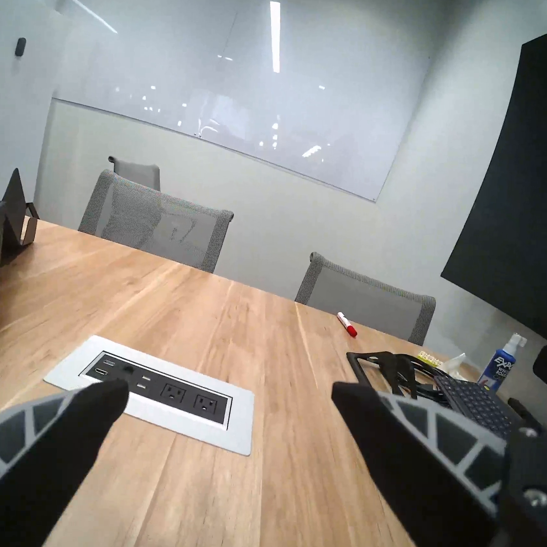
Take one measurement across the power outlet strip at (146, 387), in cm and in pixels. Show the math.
Physical size ≈ 24.8 cm
Edges: (65, 358), (252, 425)
Size in the image = √((252 - 65)² + (425 - 358)²) = 199 px
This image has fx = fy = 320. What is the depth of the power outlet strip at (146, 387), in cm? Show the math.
Depth = focal length × physical size / size in the image = 320 × 24.8 / 199 = 39.9 cm
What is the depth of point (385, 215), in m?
2.095
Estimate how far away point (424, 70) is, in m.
2.003
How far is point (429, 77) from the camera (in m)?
1.945
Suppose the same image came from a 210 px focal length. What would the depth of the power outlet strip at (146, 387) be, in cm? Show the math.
Depth = focal length × physical size / size in the image = 210 × 24.8 / 199 = 26.2 cm
